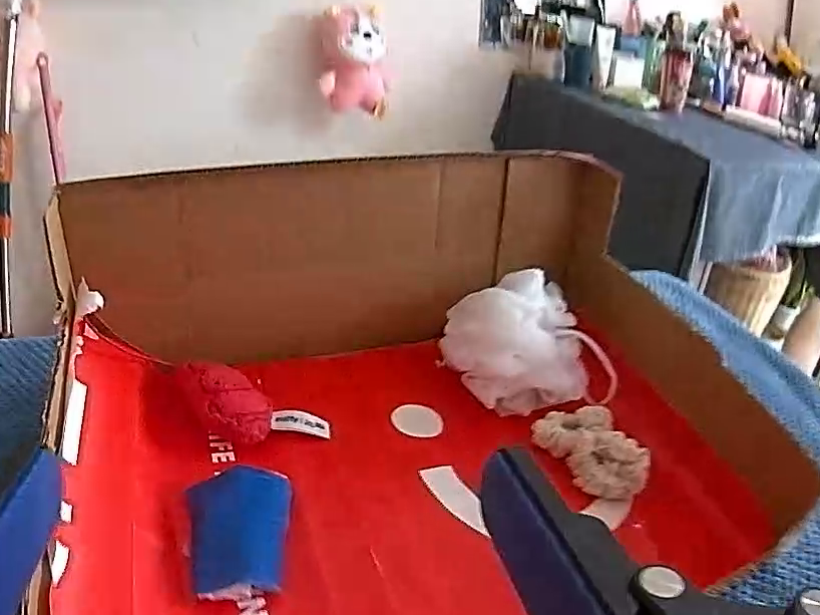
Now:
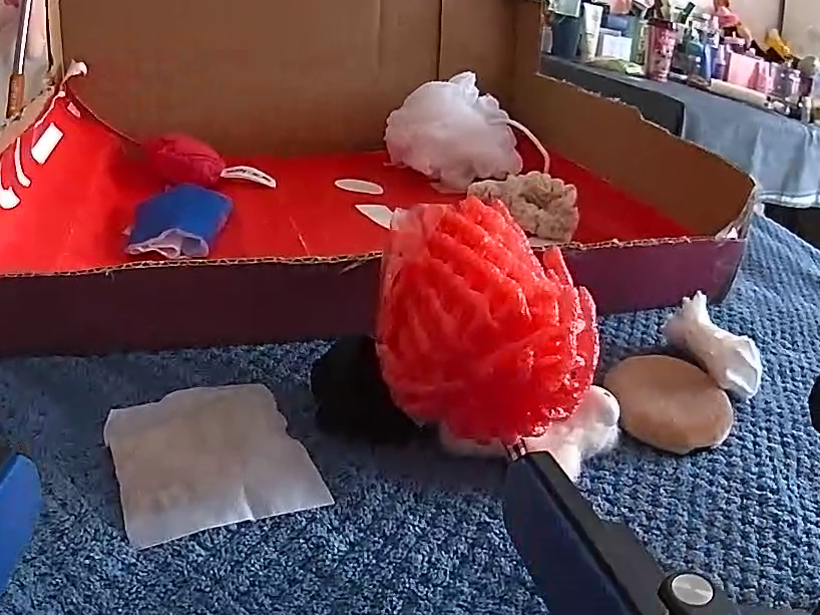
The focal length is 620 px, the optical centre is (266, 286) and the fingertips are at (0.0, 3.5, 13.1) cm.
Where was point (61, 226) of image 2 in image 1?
[116, 558]
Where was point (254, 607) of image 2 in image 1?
out of view
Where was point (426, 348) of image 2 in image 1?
out of view
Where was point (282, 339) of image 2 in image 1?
out of view
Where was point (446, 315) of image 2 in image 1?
out of view
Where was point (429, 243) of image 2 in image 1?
out of view
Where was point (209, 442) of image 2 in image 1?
out of view
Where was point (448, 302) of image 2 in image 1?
out of view
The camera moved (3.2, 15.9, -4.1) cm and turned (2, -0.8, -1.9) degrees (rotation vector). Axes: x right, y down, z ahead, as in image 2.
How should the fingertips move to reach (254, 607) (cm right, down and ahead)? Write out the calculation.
Match in image 1: out of view, so can't triangulate
Depth ≈ 13.1 cm
Right of the camera ≈ -0.3 cm
Down from the camera ≈ 7.5 cm
Offset = (right, down, depth) − fingertips = (-0.3, 7.5, 13.1) − (0.0, 3.5, 13.1) = (-0.3, 4.0, 0.0) cm
Is that point where the fingertips would close? no
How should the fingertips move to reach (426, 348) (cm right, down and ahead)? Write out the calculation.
Match in image 1: out of view, so can't triangulate
Depth ≈ 15.2 cm
Right of the camera = (x − centre x) × depth ÷ focal length = (426 − 266) × 15.2 ÷ 620 = 3.9 cm
Down from the camera = (y − centre y) × depth ÷ focal length = (348 − 286) × 15.2 ÷ 620 = 1.5 cm
Offset = (right, down, depth) − fingertips = (3.9, 1.5, 15.2) − (0.0, 3.5, 13.1) = (3.9, -2.0, 2.1) cm
Is that point where the fingertips would close? no
